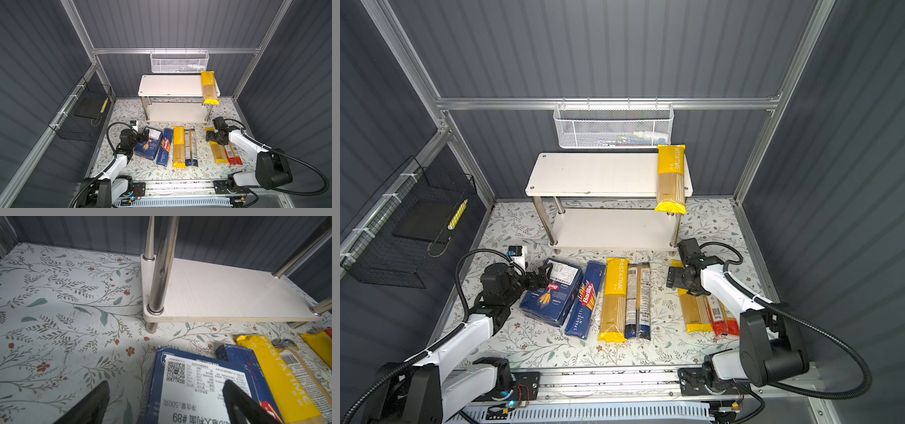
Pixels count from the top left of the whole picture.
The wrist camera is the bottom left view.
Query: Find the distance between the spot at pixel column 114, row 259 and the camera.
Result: 37.2 centimetres
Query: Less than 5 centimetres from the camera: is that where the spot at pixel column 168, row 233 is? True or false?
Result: false
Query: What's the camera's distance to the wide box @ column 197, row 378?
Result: 14.2 centimetres
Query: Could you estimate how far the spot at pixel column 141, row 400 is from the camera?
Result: 18.1 centimetres
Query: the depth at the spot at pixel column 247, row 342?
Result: 27.0 centimetres
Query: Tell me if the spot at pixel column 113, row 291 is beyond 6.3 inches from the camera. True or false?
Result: true
